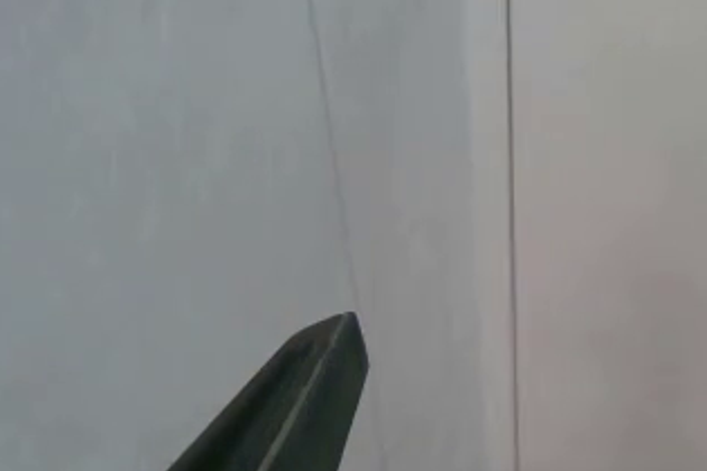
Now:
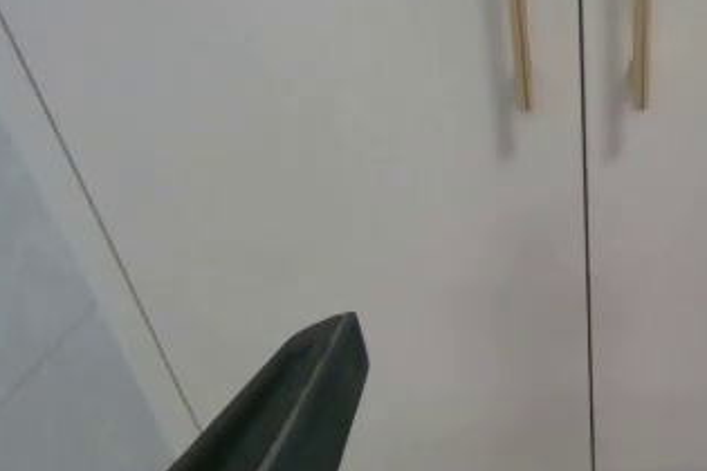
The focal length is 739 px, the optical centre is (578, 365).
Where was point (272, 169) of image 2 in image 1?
[686, 242]
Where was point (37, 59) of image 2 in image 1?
[521, 120]
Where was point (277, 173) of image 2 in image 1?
[689, 246]
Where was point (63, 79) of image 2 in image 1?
[536, 139]
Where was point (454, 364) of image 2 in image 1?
out of view
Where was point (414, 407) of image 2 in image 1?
out of view
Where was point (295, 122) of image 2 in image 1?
out of view
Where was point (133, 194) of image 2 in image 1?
[552, 240]
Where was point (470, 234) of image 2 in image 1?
out of view
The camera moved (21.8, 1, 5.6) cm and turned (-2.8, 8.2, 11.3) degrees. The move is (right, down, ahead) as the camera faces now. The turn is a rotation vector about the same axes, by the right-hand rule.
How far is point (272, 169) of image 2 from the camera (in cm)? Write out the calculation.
In image 1: (686, 242)
Lens distortion: small
With the camera's turn undone = (686, 242) rotated by (2.8, -8.2, -11.3) degrees = (551, 197)
Disparity in x = 551 - 272 = 279 px
Pixels from centre = 551 - 578 = -27 px
Depth = (focal length * move right - pixels from centre * move ahead) / disparity = (739 * 21.8 - (-27) * 5.6) / 279 = (16110.2 - (-151.2)) / 279 = 16261.4 / 279 = 58.3 cm
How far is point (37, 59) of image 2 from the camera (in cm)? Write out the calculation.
In image 1: (521, 120)
Lens distortion: small
With the camera's turn undone = (521, 120) rotated by (2.8, -8.2, -11.3) degrees = (358, 100)
Disparity in x = 358 - 37 = 321 px
Pixels from centre = 358 - 578 = -220 px
Depth = (focal length * move right - pixels from centre * move ahead) / disparity = (739 * 21.8 - (-220) * 5.6) / 321 = (16110.2 - (-1232)) / 321 = 17342.2 / 321 = 54.0 cm
